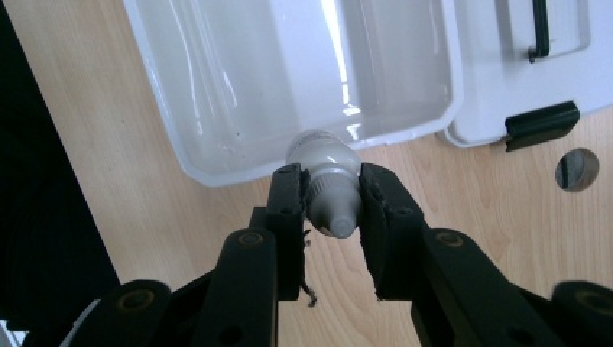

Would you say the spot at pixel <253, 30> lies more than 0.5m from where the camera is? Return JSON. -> {"value": false}
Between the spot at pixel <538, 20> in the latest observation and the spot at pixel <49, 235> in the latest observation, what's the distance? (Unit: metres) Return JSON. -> {"value_m": 0.607}
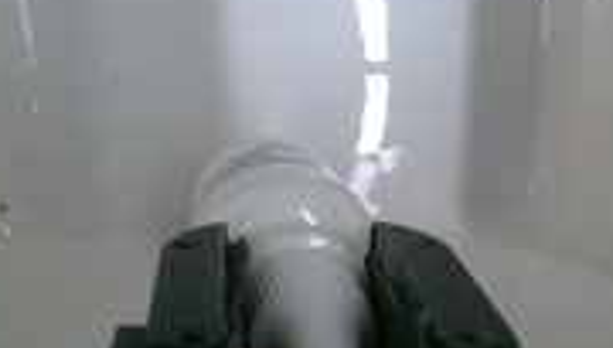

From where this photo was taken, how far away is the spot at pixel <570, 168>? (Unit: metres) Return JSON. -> {"value_m": 0.203}
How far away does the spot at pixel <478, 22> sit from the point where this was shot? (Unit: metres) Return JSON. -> {"value_m": 0.200}
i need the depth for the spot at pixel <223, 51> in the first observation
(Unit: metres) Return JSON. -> {"value_m": 0.292}
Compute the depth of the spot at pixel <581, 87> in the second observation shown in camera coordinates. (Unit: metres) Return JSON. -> {"value_m": 0.201}
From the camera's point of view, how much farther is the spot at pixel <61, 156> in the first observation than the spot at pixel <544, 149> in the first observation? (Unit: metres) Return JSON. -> {"value_m": 0.075}
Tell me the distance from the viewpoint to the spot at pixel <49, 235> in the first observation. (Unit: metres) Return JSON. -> {"value_m": 0.430}
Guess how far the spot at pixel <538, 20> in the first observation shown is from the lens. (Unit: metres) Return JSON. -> {"value_m": 0.253}
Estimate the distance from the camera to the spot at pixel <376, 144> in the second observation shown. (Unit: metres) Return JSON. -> {"value_m": 0.200}
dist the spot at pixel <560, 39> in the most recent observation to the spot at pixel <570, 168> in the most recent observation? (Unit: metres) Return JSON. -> {"value_m": 0.034}
